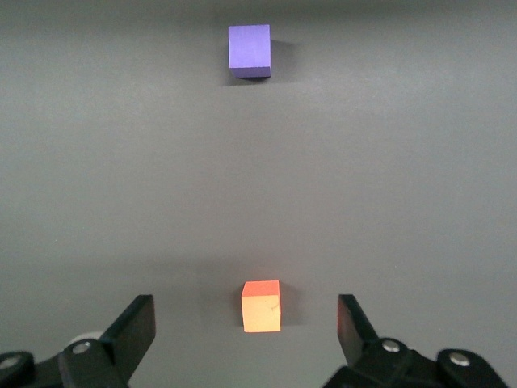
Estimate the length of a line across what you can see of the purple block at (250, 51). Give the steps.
Real span ≈ 6.1 cm
Endpoints: (229, 51), (270, 51)
Span in the image = 270 − 229 = 41 px
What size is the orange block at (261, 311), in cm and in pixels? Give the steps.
Real span ≈ 8.1 cm
Endpoints: (260, 281), (262, 331)
Span in the image = √((262 − 260)² + (331 − 281)²) = 50 px
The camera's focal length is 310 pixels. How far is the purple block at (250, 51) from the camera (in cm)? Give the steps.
Distance = focal length × real span / span in the image = 310 × 6.1 / 41 = 46.1 cm
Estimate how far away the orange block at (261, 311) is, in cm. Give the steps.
Distance = focal length × real span / span in the image = 310 × 8.1 / 50 = 50.2 cm
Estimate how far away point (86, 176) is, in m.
0.557
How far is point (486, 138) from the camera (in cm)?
50.8
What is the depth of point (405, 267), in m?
0.541
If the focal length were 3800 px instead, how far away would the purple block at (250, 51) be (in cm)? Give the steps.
Distance = focal length × real span / span in the image = 3800 × 6.1 / 41 = 565.4 cm
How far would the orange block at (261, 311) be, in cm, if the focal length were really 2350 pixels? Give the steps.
Distance = focal length × real span / span in the image = 2350 × 8.1 / 50 = 380.7 cm
